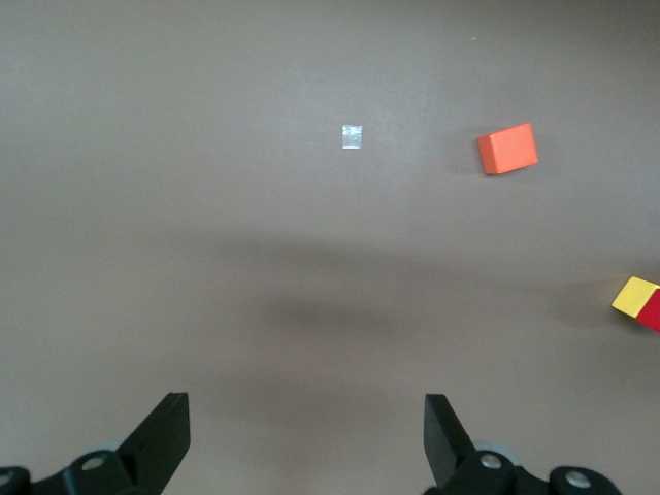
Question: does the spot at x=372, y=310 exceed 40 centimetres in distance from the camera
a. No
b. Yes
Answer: b

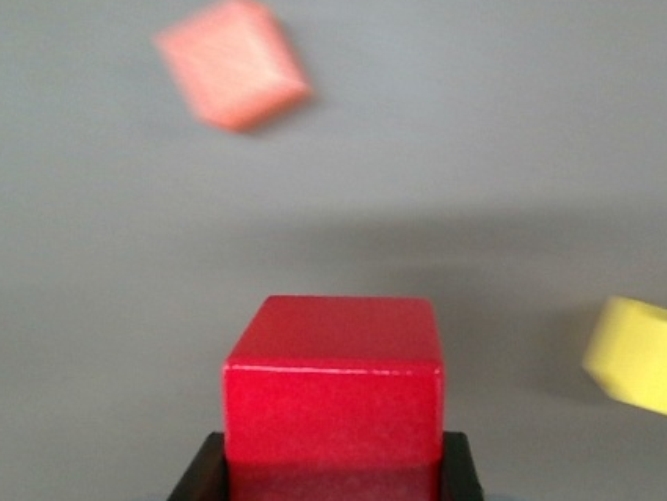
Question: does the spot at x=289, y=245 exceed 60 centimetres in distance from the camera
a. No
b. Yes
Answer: a

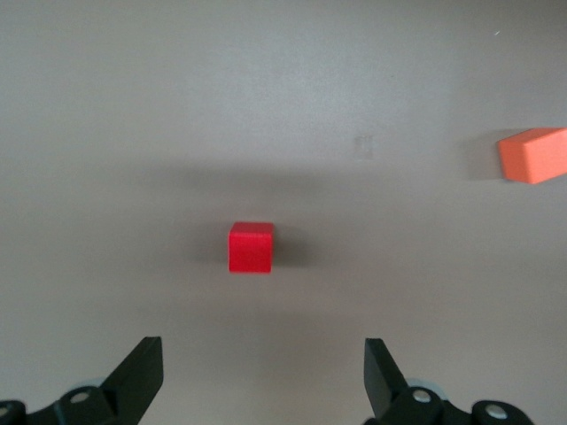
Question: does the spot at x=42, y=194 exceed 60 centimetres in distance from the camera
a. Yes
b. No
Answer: b

